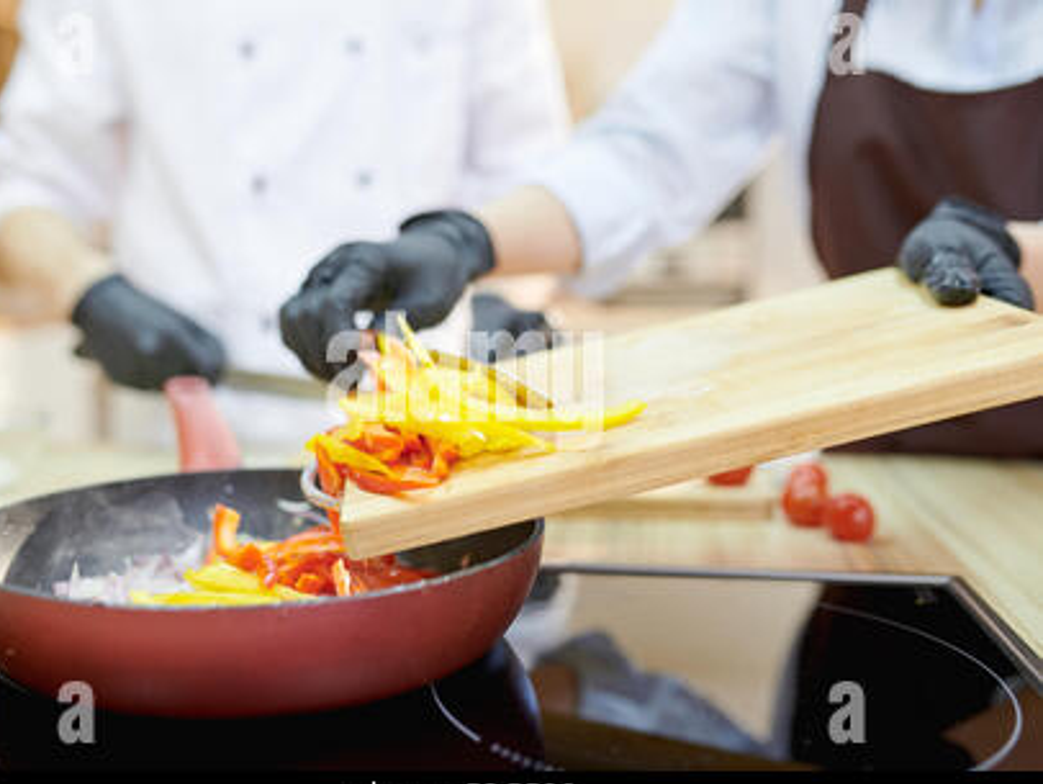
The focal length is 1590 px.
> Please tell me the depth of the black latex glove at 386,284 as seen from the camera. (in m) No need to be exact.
0.99 m.
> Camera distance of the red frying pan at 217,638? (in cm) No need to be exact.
That's 65 cm.
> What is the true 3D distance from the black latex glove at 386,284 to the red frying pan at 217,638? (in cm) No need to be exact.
They're about 38 cm apart.
